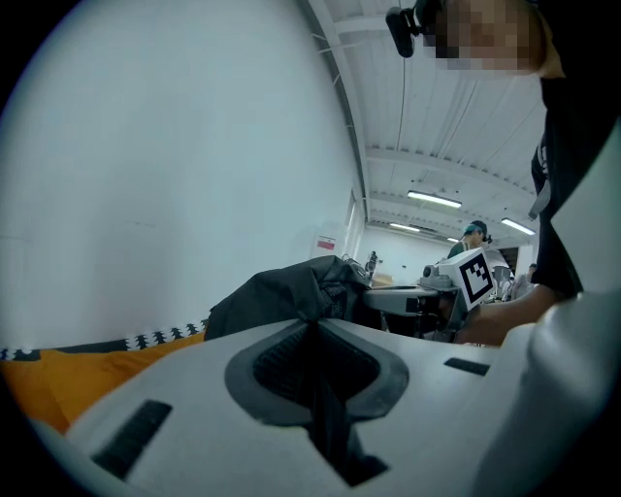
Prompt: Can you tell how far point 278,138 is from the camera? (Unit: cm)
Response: About 68.2 centimetres.

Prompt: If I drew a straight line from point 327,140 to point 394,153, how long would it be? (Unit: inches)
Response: About 55.5 inches.

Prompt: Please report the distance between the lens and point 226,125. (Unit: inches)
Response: About 16.4 inches.

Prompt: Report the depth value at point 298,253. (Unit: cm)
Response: About 120.1 centimetres.

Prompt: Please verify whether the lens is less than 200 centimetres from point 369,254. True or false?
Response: False.

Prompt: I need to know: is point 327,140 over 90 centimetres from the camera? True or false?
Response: True.

